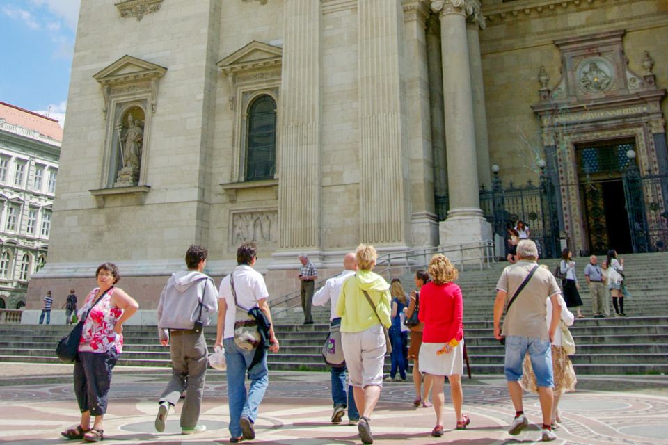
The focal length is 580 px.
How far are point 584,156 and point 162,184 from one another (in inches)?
638

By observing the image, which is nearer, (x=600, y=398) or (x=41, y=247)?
(x=600, y=398)

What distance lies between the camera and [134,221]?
2198 cm

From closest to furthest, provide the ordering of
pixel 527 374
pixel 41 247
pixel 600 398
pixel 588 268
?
pixel 527 374 < pixel 600 398 < pixel 588 268 < pixel 41 247

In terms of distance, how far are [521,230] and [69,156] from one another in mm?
18107

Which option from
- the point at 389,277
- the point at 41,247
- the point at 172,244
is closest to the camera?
the point at 389,277

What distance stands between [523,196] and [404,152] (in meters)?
5.16

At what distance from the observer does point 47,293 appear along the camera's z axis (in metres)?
21.8

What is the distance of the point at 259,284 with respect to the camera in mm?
5492

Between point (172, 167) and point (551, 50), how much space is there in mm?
15485

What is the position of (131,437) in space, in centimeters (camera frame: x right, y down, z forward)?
(-189, 201, 538)

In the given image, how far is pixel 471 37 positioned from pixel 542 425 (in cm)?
1888

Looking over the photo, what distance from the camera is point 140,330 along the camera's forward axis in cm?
1634

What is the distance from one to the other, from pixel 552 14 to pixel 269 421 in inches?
860

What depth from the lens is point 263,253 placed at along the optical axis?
2052 cm

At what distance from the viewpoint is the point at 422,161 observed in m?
18.1

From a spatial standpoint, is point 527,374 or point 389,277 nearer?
point 527,374

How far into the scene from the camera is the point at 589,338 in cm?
1099

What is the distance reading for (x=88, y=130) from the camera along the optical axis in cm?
2378

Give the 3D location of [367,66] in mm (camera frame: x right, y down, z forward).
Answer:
(1097, -5079, 18703)

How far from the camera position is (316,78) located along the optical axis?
19.3 metres

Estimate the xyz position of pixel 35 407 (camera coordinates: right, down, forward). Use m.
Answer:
(-3.76, 2.34, 7.25)

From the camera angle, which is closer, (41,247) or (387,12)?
(387,12)
